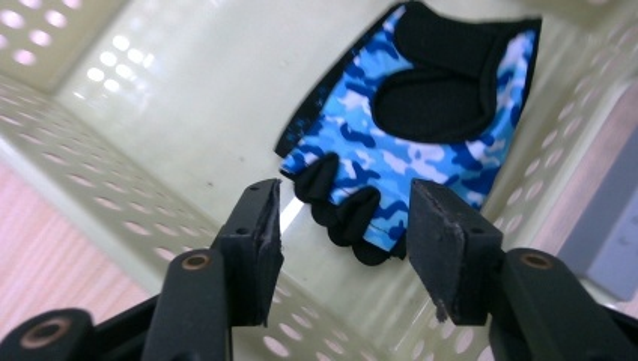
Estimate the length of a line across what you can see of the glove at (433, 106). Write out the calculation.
Real size ≈ 12.0 cm
Endpoints: (325, 224), (512, 21)
Size in pixels = √((512 - 325)² + (224 - 21)²) = 276 px
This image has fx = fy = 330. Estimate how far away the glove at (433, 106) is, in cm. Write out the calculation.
Depth = focal length · real size / size in pixels = 330 · 12.0 / 276 = 14.3 cm
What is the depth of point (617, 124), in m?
0.158
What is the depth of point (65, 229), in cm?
19.0
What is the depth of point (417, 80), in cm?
15.5
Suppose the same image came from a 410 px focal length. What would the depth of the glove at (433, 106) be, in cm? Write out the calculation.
Depth = focal length · real size / size in pixels = 410 · 12.0 / 276 = 17.8 cm
